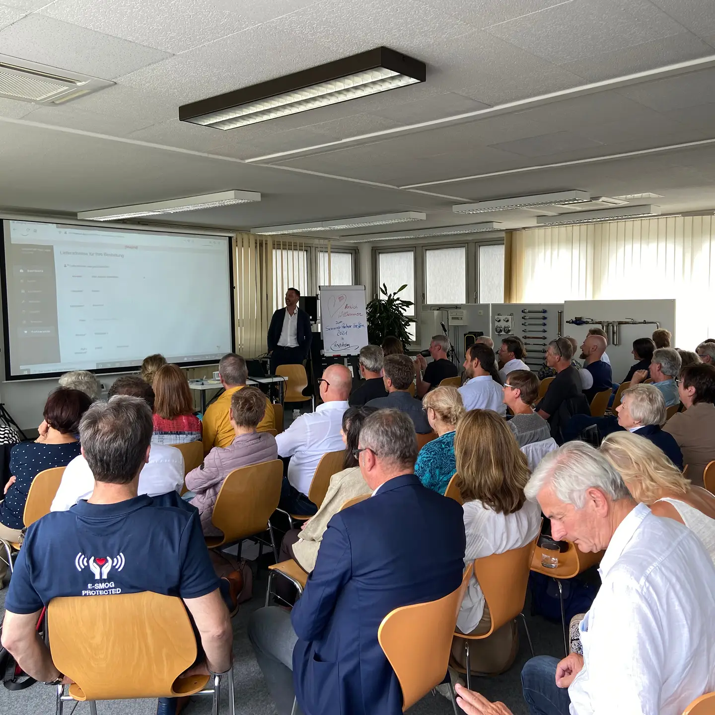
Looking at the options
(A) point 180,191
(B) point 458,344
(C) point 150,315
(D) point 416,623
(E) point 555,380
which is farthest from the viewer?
(B) point 458,344

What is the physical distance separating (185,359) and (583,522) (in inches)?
346

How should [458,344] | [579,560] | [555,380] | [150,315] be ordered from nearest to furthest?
[579,560] < [555,380] < [150,315] < [458,344]

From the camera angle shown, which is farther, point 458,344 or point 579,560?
point 458,344

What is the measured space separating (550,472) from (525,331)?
29.7ft

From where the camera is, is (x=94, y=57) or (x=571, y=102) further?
(x=571, y=102)

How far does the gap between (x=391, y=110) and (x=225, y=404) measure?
2174mm

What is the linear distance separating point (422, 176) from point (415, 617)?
16.7ft

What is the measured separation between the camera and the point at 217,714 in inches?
84.6

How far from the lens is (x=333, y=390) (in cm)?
394

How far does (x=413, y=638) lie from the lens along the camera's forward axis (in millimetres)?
1817

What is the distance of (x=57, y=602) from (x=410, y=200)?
266 inches

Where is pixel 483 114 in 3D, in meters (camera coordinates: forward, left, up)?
(3.99, -0.80, 1.55)

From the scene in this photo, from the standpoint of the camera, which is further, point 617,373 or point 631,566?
point 617,373

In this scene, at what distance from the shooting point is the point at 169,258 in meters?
9.19

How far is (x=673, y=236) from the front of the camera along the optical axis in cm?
959

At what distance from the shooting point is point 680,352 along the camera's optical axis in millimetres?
6059

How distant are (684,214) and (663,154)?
15.4 feet

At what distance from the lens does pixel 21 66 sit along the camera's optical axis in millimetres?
3010

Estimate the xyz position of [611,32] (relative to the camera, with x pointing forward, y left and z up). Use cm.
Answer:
(275, -112, 143)

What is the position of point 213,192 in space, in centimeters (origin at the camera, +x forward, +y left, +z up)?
(710, 163, 187)

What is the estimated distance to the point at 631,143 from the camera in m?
4.86

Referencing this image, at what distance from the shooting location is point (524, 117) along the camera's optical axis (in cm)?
408
